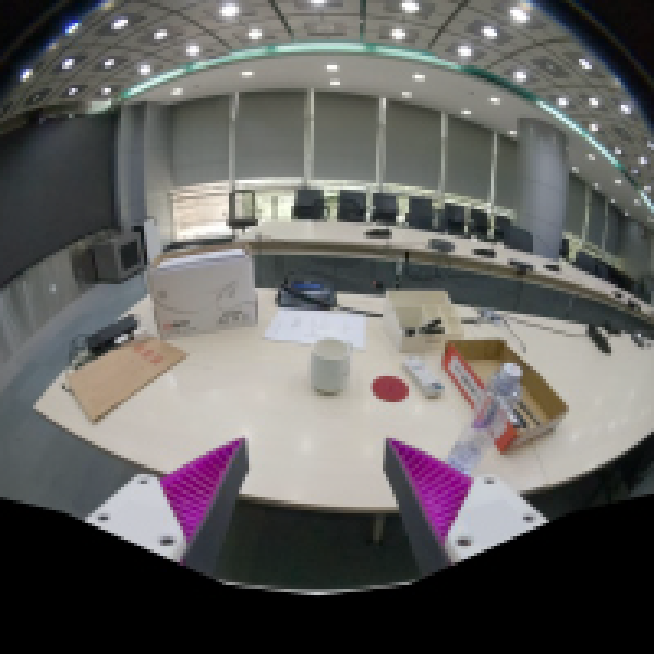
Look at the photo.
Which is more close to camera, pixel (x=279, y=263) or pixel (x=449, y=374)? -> Closer: pixel (x=449, y=374)
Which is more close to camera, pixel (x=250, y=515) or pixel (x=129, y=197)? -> Closer: pixel (x=250, y=515)
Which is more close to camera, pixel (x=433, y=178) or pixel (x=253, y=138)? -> Closer: pixel (x=253, y=138)
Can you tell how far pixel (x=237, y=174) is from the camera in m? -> Pixel (x=237, y=174) sits about 4.60 metres away.
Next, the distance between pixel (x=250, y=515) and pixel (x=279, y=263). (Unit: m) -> I get 1.93 metres.
